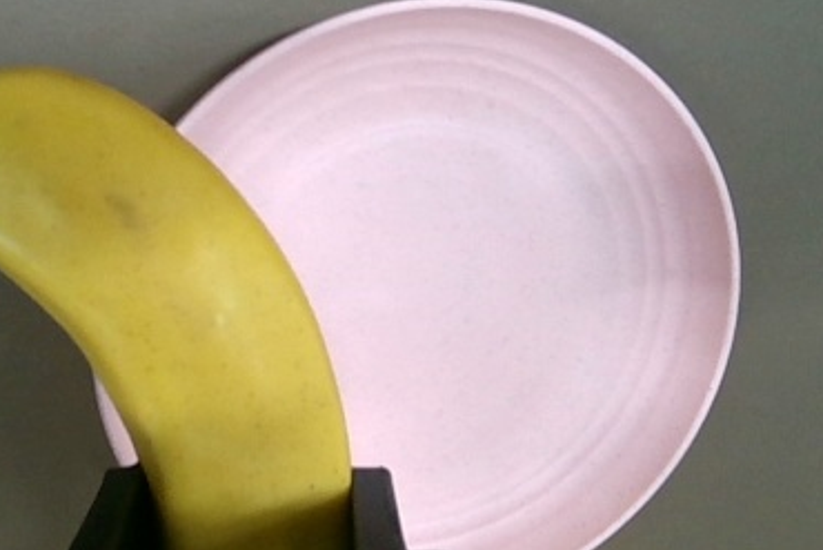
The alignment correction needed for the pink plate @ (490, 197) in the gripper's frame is 6.7 cm to the right and 5.0 cm up.
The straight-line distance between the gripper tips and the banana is 7.5 cm.
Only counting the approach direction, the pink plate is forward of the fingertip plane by 10.0 cm.
